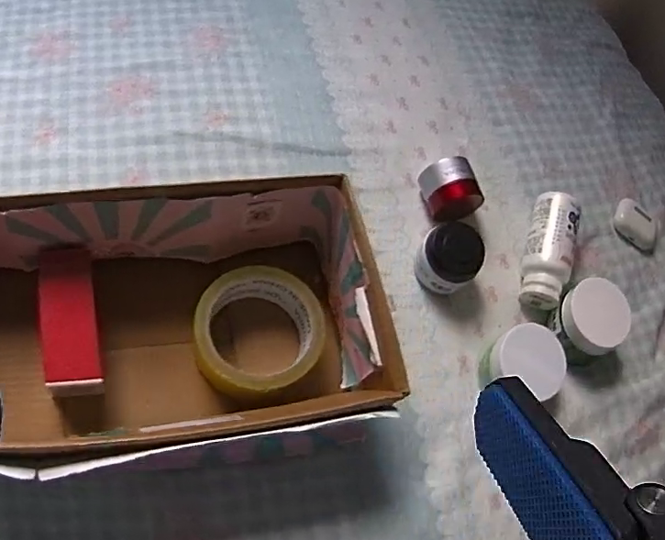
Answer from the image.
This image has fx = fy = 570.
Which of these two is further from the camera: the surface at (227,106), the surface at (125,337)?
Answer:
The farther one is the surface at (227,106).
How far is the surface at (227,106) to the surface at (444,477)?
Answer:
approx 38.6 cm
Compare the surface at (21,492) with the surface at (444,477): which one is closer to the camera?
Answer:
The surface at (21,492) is closest.
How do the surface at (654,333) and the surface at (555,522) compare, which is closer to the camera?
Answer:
The surface at (555,522), by the look of it.
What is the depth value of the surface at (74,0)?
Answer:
Close to 53.2 cm.
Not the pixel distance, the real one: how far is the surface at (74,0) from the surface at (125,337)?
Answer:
Roughly 39.5 cm.
